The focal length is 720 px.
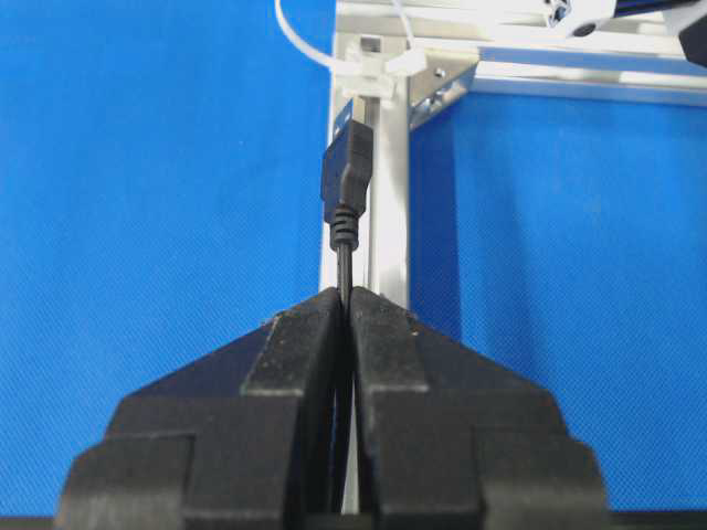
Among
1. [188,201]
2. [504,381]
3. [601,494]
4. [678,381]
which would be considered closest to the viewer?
[601,494]

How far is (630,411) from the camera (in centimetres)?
24.7

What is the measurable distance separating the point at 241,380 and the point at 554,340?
0.19 metres

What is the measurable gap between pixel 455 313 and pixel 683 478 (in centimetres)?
9.3

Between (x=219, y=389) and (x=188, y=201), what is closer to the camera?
(x=219, y=389)

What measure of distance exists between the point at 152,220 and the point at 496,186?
0.14m

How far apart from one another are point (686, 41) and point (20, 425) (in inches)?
9.05

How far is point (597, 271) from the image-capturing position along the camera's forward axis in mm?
272

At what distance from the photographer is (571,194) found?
0.29m

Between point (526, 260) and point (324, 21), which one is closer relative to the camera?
point (526, 260)

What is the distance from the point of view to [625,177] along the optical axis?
0.959 ft

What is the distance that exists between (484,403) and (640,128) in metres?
0.26

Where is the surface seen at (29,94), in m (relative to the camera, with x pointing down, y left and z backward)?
(-0.075, 0.133, -0.298)

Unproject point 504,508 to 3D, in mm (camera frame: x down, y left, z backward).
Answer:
(22, -14, -67)

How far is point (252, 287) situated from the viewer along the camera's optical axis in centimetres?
26.2

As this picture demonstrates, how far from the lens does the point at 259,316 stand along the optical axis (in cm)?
25.7

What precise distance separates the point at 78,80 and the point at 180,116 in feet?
0.16

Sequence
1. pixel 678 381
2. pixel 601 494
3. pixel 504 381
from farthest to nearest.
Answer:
pixel 678 381 → pixel 504 381 → pixel 601 494

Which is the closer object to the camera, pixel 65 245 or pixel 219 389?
pixel 219 389

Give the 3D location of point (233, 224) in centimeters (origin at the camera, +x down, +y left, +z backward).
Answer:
(-1.9, 4.4, -27.4)

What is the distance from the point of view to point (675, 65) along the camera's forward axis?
28.9 cm

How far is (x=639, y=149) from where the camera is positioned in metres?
0.30

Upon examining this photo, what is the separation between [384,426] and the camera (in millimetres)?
77
